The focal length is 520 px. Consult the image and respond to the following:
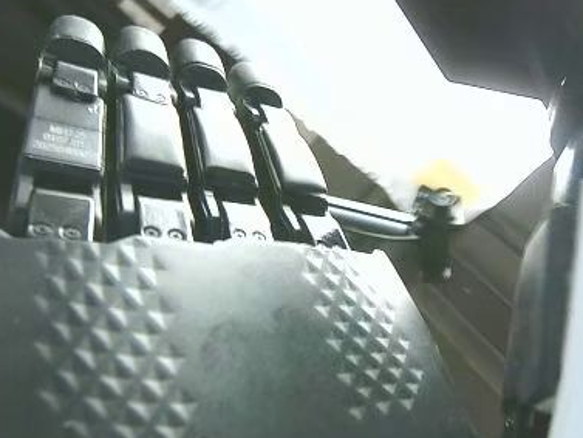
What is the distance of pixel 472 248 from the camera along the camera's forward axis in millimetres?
2017

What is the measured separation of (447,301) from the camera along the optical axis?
1.970 m

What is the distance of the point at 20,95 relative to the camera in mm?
548

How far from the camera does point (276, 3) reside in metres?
0.465

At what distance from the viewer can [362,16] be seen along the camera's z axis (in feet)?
1.618

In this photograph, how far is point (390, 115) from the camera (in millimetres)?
569

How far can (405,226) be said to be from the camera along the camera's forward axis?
499 mm

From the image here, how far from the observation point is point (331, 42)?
1.641 ft

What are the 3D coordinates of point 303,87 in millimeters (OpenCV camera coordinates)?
(13, -131, 518)

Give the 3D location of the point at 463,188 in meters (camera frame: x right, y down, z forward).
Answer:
(0.143, -0.026, 0.419)

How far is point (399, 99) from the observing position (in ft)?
1.848
